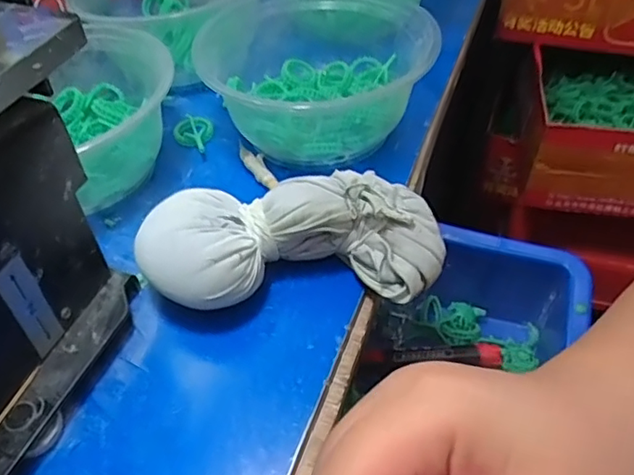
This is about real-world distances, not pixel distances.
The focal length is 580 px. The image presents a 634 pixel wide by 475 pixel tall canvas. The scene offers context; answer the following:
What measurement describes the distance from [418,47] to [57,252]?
0.226 metres

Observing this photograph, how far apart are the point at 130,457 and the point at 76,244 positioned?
91mm

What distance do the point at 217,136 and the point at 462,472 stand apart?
10.38 inches

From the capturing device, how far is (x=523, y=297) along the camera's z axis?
40.3 centimetres

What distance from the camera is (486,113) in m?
0.748

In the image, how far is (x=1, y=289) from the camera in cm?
20.8

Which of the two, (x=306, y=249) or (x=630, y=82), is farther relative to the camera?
(x=630, y=82)

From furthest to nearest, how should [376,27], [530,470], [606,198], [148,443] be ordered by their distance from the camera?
[606,198] → [376,27] → [148,443] → [530,470]

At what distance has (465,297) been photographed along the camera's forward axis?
0.420 meters

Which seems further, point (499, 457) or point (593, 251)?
point (593, 251)

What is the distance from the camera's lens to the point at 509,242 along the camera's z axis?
0.379m

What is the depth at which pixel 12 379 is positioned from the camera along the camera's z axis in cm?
22.4

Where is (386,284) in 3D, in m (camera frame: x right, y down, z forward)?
(0.032, 0.022, 0.268)

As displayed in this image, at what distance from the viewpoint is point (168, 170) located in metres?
0.345

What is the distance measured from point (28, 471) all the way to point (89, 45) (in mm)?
250

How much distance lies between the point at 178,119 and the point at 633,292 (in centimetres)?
28.4

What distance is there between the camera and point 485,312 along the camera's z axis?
0.418 metres

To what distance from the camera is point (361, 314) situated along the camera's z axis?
27.4 cm

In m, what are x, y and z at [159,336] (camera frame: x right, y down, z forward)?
(-0.073, 0.046, 0.264)

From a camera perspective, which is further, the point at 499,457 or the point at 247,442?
the point at 247,442

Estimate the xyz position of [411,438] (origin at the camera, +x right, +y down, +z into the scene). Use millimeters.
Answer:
(26, 54, 157)

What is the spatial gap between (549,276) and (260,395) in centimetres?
22.3

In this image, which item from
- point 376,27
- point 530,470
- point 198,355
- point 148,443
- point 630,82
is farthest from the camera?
point 630,82
